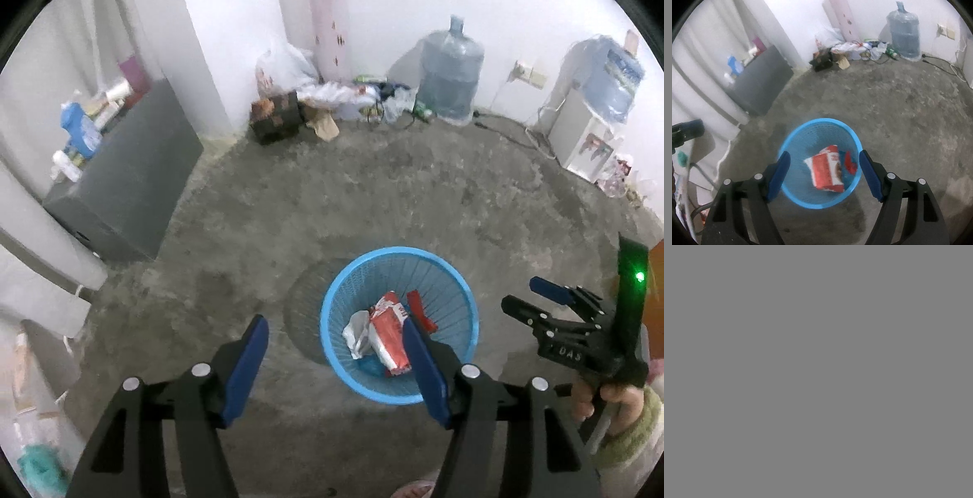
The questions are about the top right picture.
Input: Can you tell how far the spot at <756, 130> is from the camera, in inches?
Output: around 33.1 in
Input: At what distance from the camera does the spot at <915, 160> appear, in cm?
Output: around 35.0 cm
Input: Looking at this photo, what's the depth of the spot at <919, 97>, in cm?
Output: around 46.6 cm
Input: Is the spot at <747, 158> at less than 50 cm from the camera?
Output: no
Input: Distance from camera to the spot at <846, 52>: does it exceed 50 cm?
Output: yes
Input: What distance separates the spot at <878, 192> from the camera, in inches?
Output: around 2.6 in
